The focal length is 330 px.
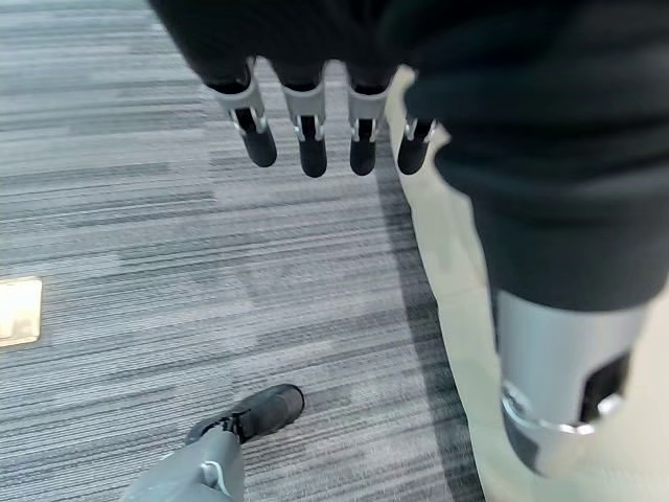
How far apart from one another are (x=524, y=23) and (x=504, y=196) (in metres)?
0.025

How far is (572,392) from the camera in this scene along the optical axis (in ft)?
0.238

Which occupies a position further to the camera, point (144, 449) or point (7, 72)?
point (7, 72)

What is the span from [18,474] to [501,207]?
795mm

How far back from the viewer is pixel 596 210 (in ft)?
0.172

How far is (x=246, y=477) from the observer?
56.2 cm

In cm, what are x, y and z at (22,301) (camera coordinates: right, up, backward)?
(-56.9, -5.7, -58.1)

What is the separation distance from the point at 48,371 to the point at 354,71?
0.718 m

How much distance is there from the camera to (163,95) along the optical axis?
733 mm

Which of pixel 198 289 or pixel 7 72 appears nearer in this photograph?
pixel 198 289

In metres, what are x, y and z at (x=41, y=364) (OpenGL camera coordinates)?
(-0.518, -0.163, -0.563)

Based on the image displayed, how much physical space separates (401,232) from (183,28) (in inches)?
27.44

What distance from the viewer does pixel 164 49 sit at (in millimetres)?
765

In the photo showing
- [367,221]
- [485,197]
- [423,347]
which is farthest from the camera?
[367,221]

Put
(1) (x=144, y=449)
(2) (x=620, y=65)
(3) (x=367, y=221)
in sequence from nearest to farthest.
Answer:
(2) (x=620, y=65)
(1) (x=144, y=449)
(3) (x=367, y=221)

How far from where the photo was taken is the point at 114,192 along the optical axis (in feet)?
2.159

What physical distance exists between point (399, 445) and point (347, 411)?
118 millimetres

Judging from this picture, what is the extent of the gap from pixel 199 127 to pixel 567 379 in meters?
0.823

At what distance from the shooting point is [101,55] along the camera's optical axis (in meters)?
0.735

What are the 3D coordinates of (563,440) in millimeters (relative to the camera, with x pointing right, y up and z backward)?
(56, -43, -82)

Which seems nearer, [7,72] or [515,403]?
[515,403]

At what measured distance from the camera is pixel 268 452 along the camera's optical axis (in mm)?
583

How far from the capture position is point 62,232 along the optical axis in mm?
622
